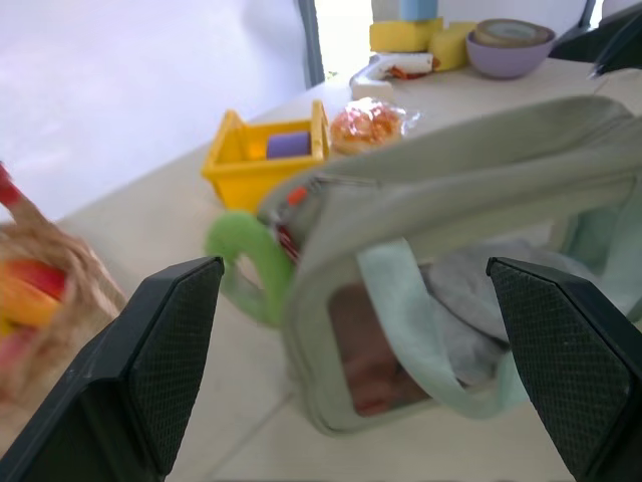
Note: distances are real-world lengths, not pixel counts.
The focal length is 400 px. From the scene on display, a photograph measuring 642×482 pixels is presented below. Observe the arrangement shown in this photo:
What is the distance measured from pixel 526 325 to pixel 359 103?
1.629ft

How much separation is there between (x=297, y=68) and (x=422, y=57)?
1.249 ft

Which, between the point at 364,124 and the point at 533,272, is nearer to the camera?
the point at 533,272

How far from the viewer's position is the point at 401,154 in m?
0.223

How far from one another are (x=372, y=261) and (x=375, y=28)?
68.1cm

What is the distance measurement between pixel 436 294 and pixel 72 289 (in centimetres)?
24.1

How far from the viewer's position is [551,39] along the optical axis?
61.1cm

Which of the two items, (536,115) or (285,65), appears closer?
(536,115)

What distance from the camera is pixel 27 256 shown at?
1.011 ft

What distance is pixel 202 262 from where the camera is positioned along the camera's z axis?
9.1 cm

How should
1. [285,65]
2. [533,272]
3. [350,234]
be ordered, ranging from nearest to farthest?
[533,272] → [350,234] → [285,65]

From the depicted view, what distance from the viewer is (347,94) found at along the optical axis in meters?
0.661

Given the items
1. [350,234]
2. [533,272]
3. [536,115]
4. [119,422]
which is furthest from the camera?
[536,115]

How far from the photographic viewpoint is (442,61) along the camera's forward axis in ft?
2.211

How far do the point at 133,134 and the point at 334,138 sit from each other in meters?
0.432

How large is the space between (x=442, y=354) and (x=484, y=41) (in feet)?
1.994

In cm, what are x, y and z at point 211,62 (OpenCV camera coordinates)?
(-22.1, -36.0, 79.4)

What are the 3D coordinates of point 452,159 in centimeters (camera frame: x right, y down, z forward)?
(7.6, -4.7, 22.8)

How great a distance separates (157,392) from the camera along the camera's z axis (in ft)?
0.215

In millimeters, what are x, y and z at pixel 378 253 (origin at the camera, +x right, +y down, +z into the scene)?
(26, 5, 180)

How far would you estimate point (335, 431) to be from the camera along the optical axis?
257 millimetres

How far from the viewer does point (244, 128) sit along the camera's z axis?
1.661 feet

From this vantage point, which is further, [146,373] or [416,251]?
[416,251]
